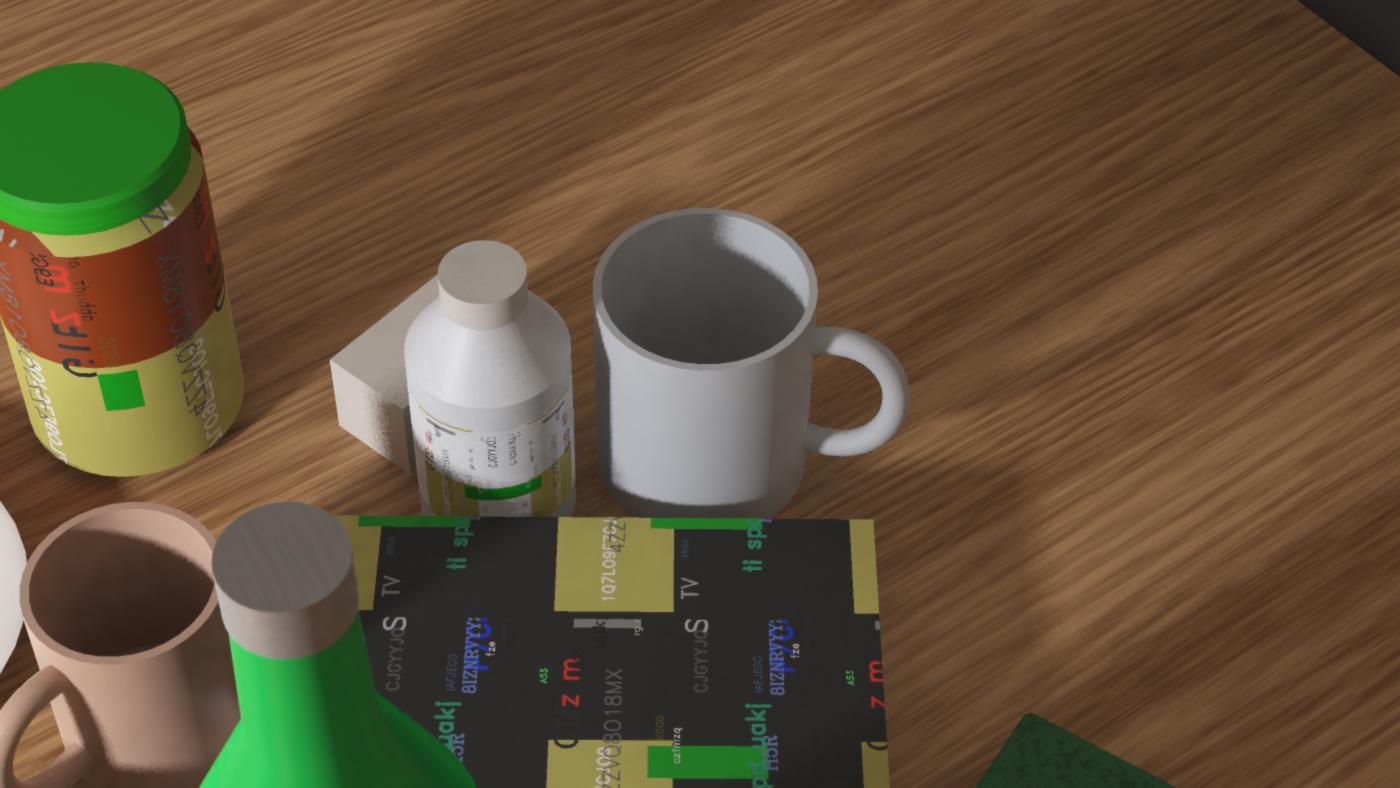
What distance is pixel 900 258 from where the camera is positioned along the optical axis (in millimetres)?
1016

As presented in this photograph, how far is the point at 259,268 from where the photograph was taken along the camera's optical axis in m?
1.007

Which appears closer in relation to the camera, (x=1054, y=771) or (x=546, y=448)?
(x=1054, y=771)

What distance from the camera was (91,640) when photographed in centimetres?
85.9

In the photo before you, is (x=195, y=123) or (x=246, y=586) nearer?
(x=246, y=586)

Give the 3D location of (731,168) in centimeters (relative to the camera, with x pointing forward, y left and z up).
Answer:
(105.0, -1.3, 9.5)

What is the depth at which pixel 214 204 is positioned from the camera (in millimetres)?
1031

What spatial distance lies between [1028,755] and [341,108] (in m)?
0.439

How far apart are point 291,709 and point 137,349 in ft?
1.167

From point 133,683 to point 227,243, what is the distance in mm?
273

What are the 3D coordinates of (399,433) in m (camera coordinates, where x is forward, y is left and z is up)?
(0.922, 0.112, -0.015)

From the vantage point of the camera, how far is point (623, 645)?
0.855 m

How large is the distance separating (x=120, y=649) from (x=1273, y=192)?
50.8cm

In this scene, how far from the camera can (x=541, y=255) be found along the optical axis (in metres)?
1.014

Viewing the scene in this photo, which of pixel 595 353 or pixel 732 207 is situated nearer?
pixel 595 353

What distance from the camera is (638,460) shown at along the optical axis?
897 mm

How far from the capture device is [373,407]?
92.3 centimetres
